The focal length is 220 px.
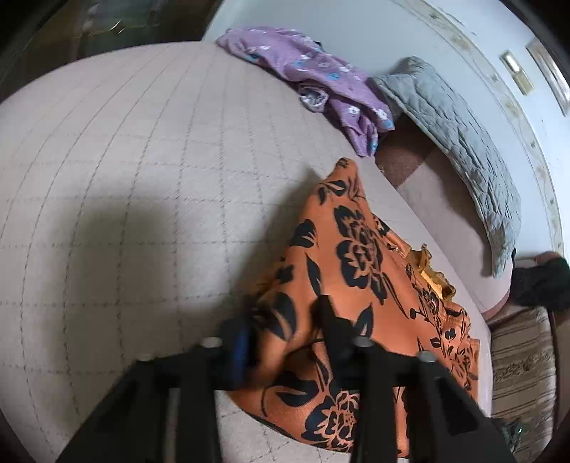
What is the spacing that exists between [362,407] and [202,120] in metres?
0.253

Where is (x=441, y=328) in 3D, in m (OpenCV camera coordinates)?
(0.224, 0.120, 0.234)

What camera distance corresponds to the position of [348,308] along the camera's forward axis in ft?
0.417

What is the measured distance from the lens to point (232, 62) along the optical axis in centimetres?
31.1

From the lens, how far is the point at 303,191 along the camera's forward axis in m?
0.220

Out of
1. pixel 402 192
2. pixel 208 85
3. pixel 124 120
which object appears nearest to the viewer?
pixel 124 120

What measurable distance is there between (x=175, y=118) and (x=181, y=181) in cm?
9.1

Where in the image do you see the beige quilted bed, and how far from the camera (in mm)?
(143, 178), 128 mm

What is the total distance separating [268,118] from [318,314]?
0.860 feet

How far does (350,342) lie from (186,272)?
0.317ft

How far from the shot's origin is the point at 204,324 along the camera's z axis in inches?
4.36

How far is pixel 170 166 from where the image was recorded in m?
0.146

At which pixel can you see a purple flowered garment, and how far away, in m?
(321, 78), 0.312 m

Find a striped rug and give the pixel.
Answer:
[524,363]

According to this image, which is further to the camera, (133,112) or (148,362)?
(133,112)

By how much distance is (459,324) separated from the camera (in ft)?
0.755

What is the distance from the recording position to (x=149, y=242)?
0.373ft

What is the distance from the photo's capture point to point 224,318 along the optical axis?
11.9 cm

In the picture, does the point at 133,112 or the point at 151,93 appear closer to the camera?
the point at 133,112

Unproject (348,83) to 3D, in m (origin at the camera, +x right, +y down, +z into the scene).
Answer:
(0.120, -0.298, 0.311)

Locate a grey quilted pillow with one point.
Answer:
(460, 142)
